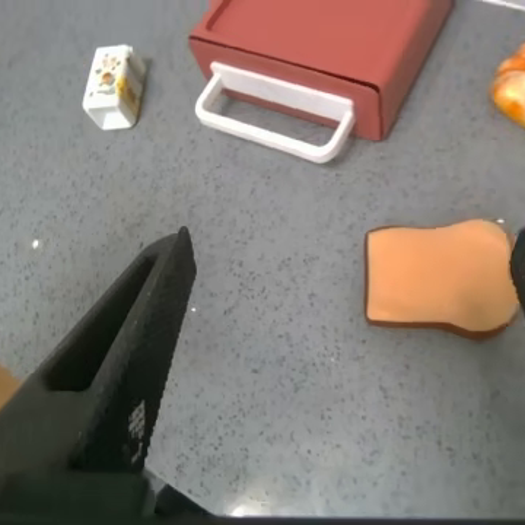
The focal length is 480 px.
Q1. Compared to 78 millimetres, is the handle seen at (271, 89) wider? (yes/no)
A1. No

